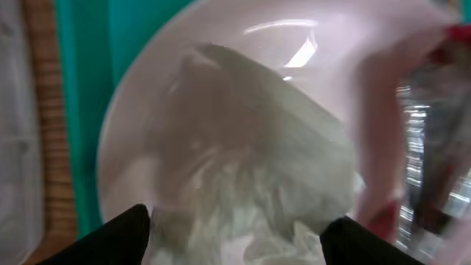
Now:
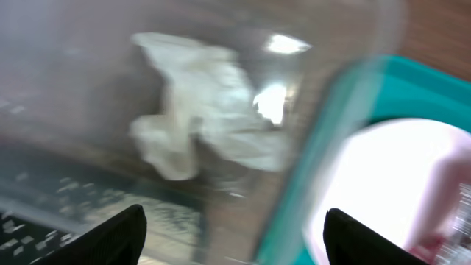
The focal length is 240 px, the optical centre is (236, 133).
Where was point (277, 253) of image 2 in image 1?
out of view
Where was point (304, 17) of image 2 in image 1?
out of view
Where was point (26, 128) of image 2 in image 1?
out of view
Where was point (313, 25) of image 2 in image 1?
out of view
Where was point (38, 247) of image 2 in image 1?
out of view
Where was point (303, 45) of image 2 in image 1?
out of view
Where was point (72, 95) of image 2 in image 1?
out of view
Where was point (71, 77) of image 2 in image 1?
out of view
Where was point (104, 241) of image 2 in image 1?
on the gripper
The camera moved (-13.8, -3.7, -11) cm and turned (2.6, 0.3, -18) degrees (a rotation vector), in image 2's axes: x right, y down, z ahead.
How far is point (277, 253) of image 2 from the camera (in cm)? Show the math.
Same point in image 1: out of view, so can't triangulate
Depth ≈ 25.8 cm
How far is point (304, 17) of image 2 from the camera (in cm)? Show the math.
Same point in image 1: out of view, so can't triangulate
Depth ≈ 22.3 cm
